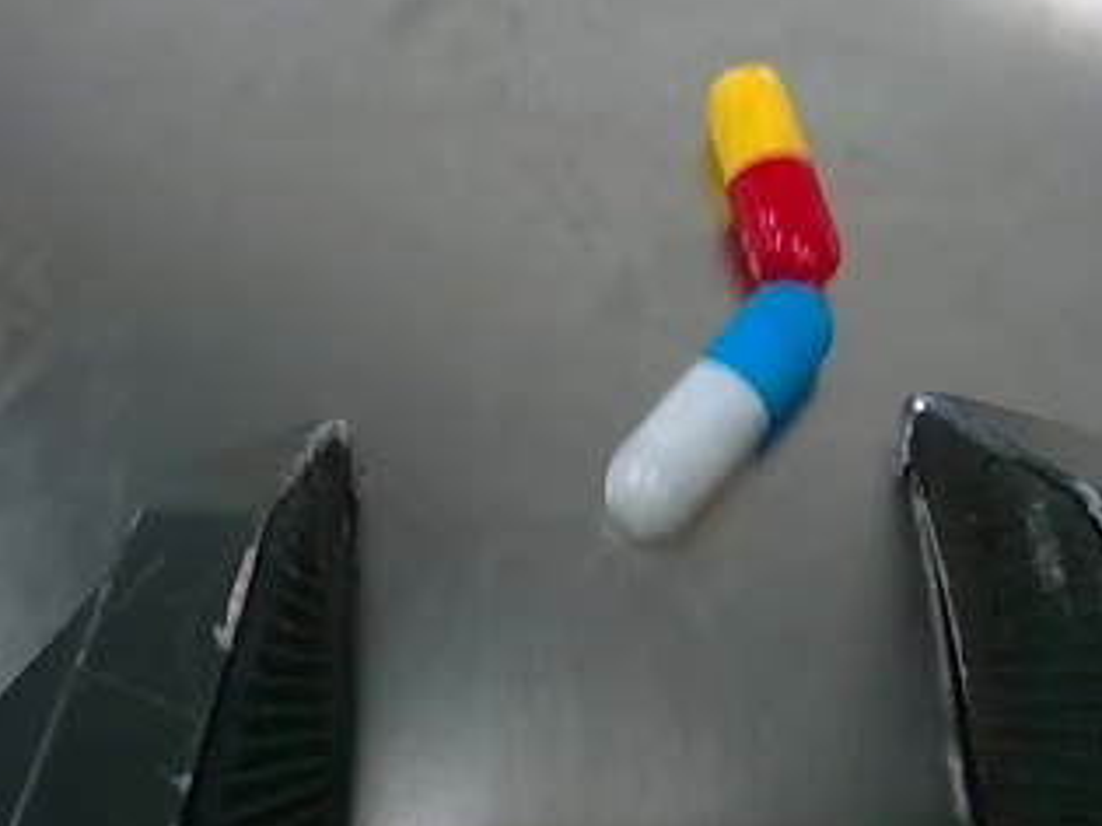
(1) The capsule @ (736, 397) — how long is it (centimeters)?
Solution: ~2.4 centimeters.
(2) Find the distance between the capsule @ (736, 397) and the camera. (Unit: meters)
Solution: ~0.104 meters.
